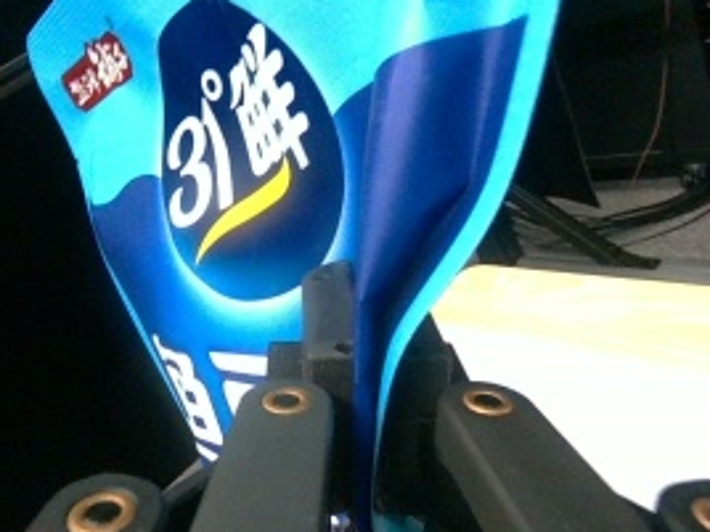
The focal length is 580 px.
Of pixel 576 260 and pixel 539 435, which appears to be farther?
pixel 576 260

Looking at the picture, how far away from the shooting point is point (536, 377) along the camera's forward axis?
37.5 cm

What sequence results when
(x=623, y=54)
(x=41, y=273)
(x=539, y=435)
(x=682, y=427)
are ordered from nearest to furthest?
(x=539, y=435), (x=682, y=427), (x=41, y=273), (x=623, y=54)

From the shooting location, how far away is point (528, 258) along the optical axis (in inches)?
61.23

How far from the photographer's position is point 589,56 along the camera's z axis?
4.420 ft

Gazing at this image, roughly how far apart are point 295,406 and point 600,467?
0.283 metres

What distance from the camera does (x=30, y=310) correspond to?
84.3 centimetres

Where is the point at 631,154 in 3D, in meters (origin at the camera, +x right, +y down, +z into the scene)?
(0.658, -0.266, 1.465)

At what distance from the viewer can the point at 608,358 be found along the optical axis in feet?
1.188

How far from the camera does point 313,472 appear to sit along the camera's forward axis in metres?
0.062

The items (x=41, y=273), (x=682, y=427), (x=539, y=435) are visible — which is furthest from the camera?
(x=41, y=273)

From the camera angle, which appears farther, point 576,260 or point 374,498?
point 576,260

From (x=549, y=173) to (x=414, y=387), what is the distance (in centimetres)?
149.8

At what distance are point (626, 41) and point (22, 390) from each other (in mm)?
1364

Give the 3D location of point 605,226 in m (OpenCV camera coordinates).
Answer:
(0.604, -0.095, 1.476)

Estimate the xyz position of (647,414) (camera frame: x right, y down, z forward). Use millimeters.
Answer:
(154, 79, 320)

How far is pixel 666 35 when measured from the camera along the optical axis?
50.31 inches

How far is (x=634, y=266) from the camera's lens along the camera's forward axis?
136.5 centimetres

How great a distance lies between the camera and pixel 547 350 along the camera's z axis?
38.9 centimetres

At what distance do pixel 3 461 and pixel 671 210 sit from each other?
1.500 meters

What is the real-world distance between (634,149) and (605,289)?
116.5cm

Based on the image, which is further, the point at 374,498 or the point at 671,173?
the point at 671,173

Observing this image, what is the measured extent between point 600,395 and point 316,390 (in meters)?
0.308
